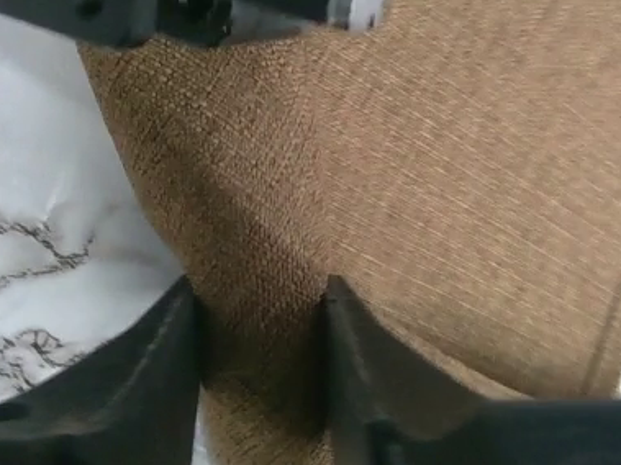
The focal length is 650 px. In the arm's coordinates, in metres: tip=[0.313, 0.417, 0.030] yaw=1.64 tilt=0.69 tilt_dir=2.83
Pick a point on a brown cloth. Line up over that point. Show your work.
Brown cloth: pixel (498, 161)
Spot straight below the gripper: (263, 291)
Gap right in the image ≈ 0.069 m
Gap up in the image ≈ 0.024 m
Image right, in the arm's axes = (cos(yaw), sin(yaw)) = (cos(1.64), sin(1.64)) = (-0.069, 0.998)
Image up, in the arm's axes = (-sin(yaw), cos(yaw)) = (-0.998, -0.069)
Move = gap right · image right + gap up · image up = 0.069 · (-0.069, 0.998) + 0.024 · (-0.998, -0.069) = (-0.029, 0.067) m
Goal = tip + move = (0.313, 0.417) + (-0.029, 0.067) = (0.284, 0.484) m
Length of the move = √((-0.029)² + 0.067²) = 0.073 m
Already lined up (within 0.02 m)? 0.073 ≥ 0.02, so no
